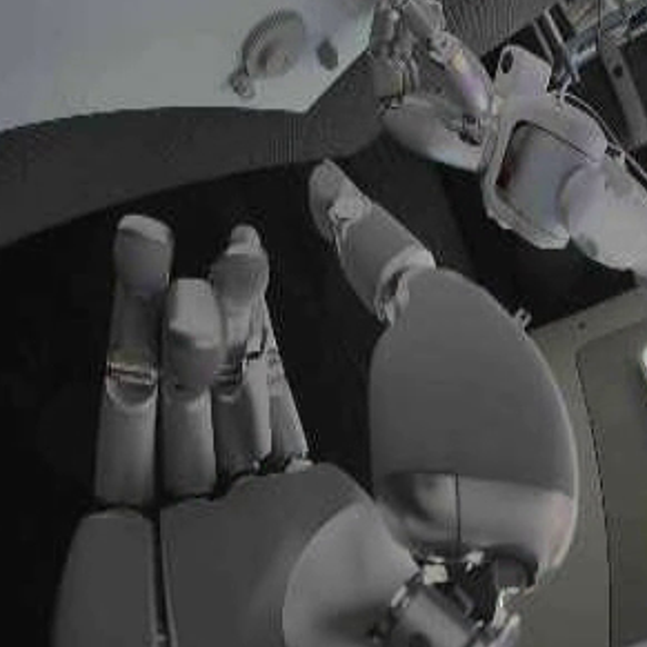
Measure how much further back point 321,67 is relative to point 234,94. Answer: Approximately 4cm
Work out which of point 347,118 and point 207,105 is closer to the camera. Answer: Point 207,105
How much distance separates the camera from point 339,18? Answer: Approximately 23cm
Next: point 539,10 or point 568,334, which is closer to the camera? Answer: Point 539,10
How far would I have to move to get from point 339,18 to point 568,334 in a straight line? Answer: Approximately 282cm
